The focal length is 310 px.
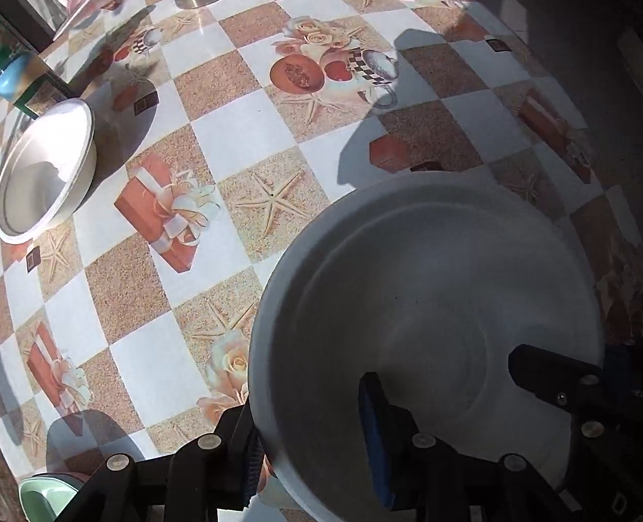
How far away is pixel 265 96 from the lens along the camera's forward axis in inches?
9.02

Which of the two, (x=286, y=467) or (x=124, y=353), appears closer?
(x=286, y=467)

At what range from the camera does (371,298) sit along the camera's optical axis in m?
0.124

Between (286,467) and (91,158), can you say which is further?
(91,158)

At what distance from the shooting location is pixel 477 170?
0.714 ft

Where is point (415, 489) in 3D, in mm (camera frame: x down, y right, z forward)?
(54, 23, 59)

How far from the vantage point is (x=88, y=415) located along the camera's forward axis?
184mm

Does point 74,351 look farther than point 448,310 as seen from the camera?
Yes

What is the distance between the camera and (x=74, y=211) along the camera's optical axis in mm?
213

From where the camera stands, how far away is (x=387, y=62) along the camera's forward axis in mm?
236

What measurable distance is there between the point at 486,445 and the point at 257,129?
249 millimetres

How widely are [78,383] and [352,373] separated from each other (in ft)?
0.754

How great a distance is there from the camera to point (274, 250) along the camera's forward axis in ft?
0.682

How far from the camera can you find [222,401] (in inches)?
7.48

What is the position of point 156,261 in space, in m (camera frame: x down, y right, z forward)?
(-0.002, -0.119, 0.206)

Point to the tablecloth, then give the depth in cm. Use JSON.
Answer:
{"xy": [233, 129], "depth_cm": 22.4}

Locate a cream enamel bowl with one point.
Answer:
(45,171)

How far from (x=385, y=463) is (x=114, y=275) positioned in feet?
0.744

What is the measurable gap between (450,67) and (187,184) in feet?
0.827
